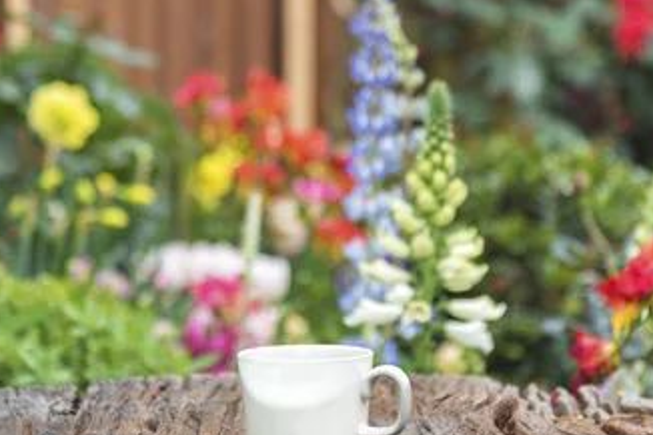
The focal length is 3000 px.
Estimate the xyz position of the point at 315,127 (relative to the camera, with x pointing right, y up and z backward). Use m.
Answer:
(-0.04, 0.32, -10.49)

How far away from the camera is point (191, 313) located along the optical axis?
6.73m

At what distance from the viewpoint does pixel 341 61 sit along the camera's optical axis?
1067cm

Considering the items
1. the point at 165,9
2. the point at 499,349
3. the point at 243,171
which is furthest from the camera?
the point at 165,9

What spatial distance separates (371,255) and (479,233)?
1921 millimetres

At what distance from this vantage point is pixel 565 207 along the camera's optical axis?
684cm

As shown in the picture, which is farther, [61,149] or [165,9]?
[165,9]

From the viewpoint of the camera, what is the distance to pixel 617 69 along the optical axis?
404 inches

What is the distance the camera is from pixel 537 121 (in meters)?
9.87

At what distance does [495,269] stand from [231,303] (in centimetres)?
61

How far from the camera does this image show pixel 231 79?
10.3m

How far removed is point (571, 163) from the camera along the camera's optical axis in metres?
6.95

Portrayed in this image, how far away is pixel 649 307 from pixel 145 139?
3.84 meters

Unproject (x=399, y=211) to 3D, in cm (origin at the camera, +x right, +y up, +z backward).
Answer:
(10, 1, -410)

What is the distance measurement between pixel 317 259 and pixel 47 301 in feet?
8.24

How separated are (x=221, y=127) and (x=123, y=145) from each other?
0.42 m

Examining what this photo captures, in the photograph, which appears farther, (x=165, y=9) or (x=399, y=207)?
(x=165, y=9)

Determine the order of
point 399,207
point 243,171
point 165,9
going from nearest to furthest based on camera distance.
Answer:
point 399,207, point 243,171, point 165,9

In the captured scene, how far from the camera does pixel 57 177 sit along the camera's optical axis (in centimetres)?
648

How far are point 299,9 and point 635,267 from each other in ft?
20.7

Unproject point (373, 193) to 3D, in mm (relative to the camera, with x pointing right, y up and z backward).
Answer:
(79, 40, -5014)

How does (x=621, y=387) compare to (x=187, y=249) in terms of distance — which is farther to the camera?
(x=187, y=249)

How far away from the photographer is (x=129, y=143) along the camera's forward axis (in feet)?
24.3
